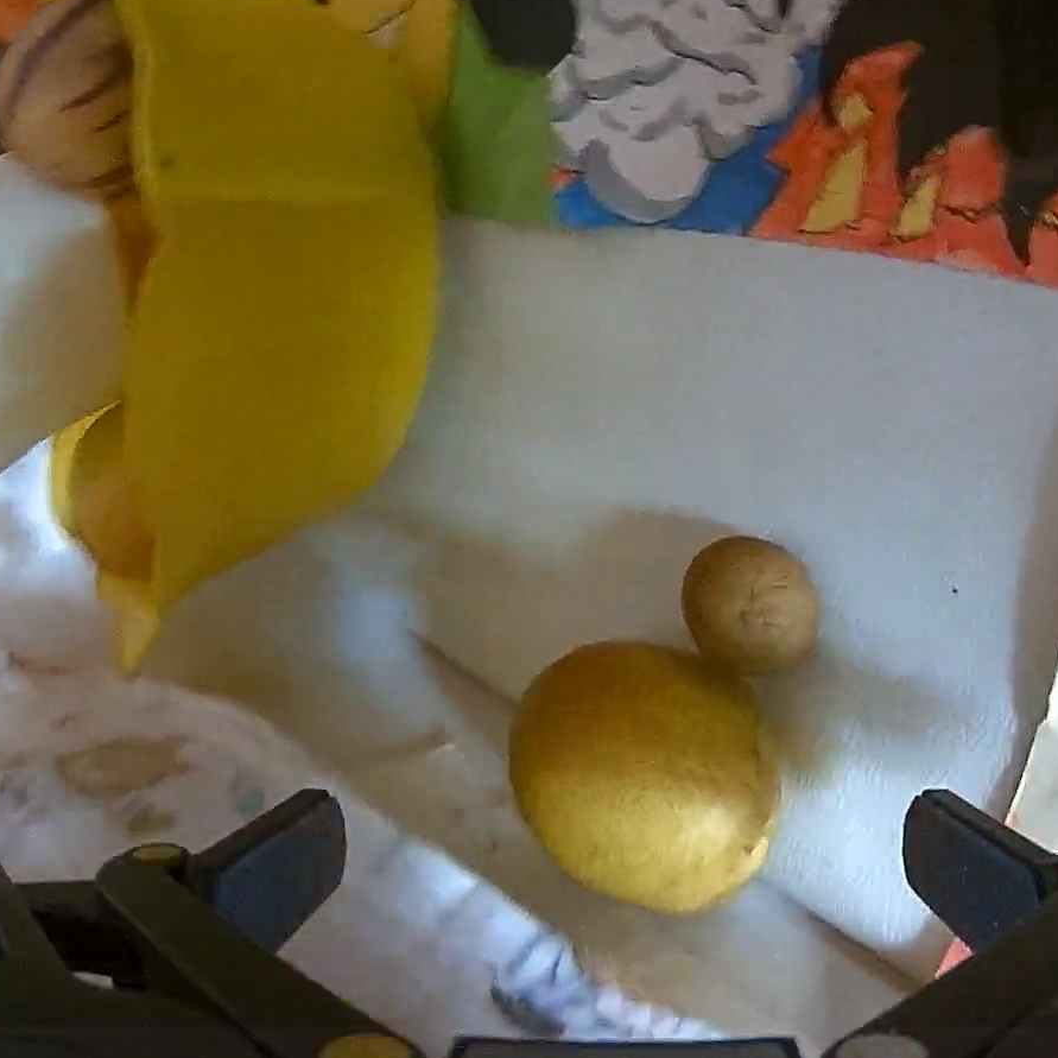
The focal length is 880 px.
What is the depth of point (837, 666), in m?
0.170
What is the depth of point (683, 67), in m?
0.156
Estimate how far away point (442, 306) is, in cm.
23.5
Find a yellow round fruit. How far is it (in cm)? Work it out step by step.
Position in the image: (646, 784)
Opposite edges: (510, 748), (776, 801)
Size in pixels = √((776 - 510)² + (801 - 748)²) = 271 px
Actual size ≈ 5.7 cm
Depth = focal length · actual size / size in pixels = 880 · 5.7 / 271 = 18.5 cm
